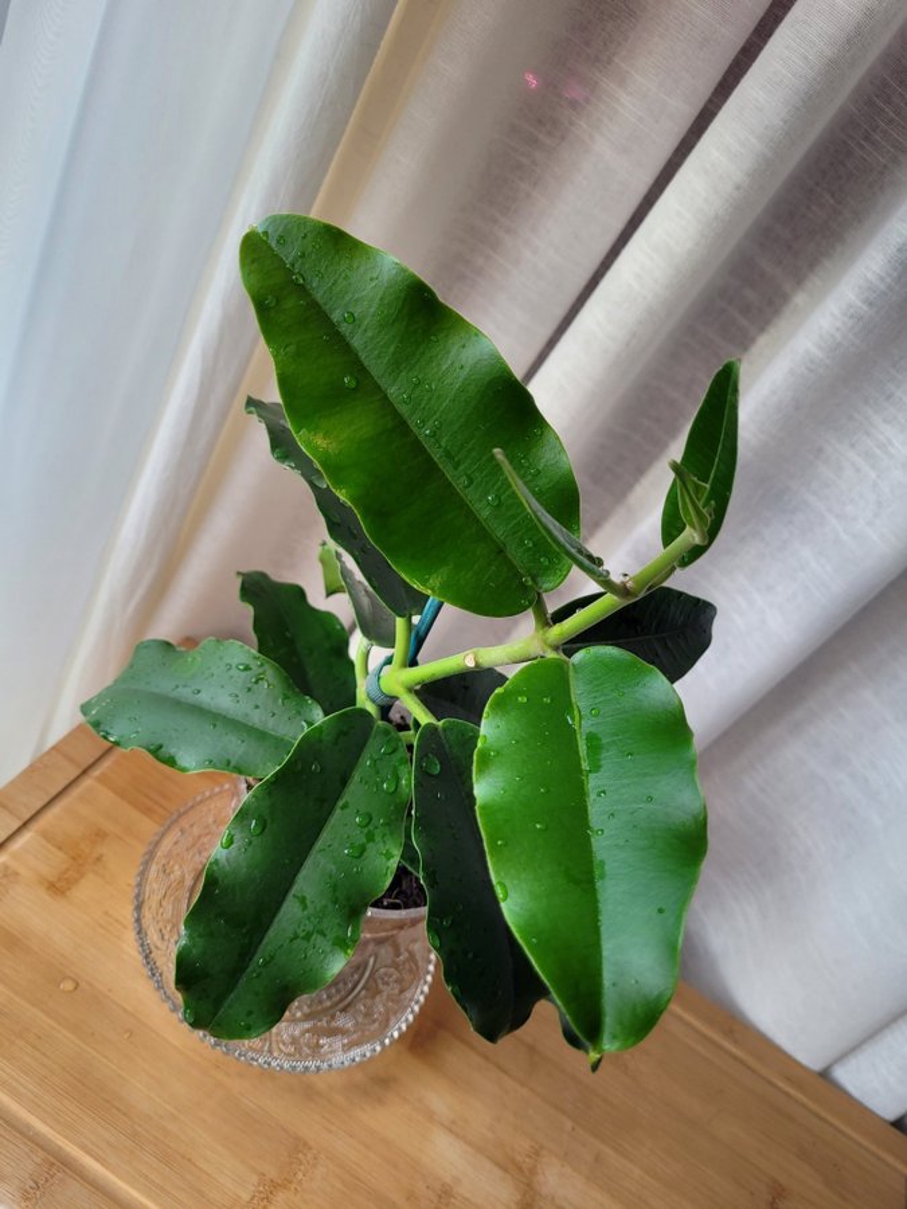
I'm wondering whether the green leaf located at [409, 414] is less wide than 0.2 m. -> Yes.
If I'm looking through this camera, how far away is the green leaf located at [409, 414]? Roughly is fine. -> Looking through the camera, the green leaf located at [409, 414] is about 0.37 m away.
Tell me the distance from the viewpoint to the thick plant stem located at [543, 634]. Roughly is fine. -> The picture puts the thick plant stem located at [543, 634] at a depth of 0.39 m.
